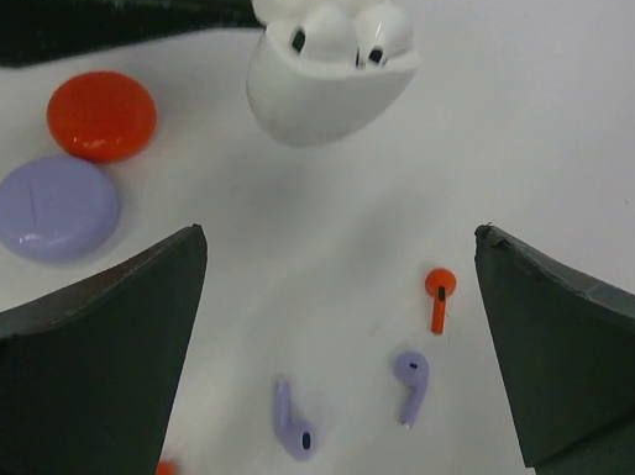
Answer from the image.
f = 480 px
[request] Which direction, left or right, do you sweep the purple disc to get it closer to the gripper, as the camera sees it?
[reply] right
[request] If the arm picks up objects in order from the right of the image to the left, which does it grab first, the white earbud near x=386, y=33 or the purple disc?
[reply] the white earbud
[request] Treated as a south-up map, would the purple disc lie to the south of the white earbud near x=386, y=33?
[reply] no
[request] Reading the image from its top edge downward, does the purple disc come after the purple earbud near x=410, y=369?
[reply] no
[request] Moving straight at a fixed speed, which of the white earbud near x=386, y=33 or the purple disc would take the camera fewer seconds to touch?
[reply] the white earbud
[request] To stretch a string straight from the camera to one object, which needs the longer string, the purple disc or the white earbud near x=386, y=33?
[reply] the purple disc
